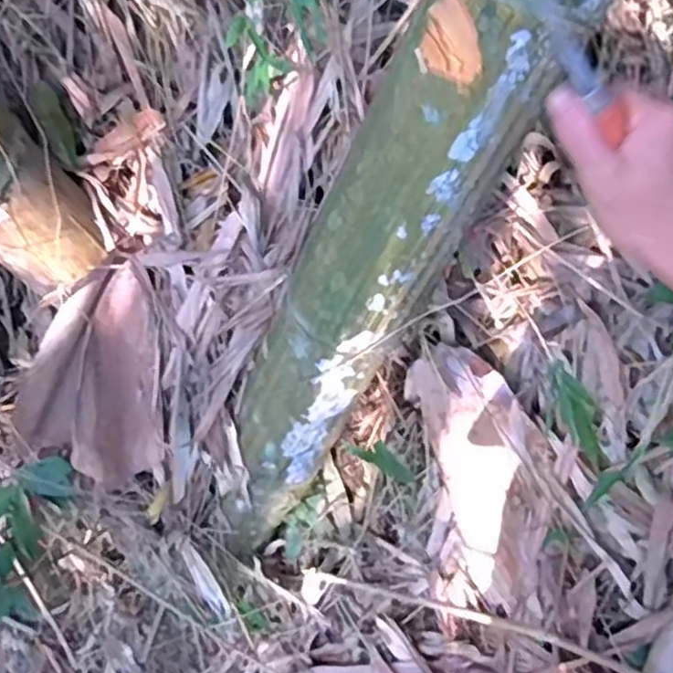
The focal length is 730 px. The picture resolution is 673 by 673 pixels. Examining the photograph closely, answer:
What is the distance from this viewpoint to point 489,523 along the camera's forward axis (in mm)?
1016

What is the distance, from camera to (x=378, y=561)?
1.100m

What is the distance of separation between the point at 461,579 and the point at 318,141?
64.1 centimetres

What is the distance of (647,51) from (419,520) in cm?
72.9

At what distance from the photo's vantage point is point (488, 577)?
1022mm

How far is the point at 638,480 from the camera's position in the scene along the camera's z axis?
3.178ft

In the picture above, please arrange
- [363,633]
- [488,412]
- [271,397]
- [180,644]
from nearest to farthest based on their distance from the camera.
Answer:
[271,397] < [488,412] < [363,633] < [180,644]

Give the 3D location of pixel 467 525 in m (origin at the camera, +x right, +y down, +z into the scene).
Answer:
(0.182, 0.262, 1.024)

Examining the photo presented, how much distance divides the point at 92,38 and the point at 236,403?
0.543m

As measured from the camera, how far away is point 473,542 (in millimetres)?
1025

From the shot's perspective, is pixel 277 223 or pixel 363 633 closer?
pixel 277 223

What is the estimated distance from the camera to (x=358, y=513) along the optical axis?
1112 mm

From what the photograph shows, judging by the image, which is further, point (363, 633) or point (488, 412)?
point (363, 633)

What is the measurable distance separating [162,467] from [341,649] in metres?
0.381

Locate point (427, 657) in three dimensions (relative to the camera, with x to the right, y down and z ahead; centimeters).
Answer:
(12.8, 44.9, 104.2)

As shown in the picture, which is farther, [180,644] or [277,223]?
[180,644]

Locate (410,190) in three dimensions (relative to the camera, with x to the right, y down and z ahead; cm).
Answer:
(6.5, -12.8, 63.7)

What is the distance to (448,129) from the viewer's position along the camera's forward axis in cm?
60.2

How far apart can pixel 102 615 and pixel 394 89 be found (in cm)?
102.1

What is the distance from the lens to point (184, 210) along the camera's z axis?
3.247ft

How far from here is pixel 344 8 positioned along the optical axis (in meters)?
0.936

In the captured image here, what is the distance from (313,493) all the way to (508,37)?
0.713 meters

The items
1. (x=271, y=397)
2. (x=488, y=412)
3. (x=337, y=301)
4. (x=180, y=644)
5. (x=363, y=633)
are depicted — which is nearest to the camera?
(x=337, y=301)
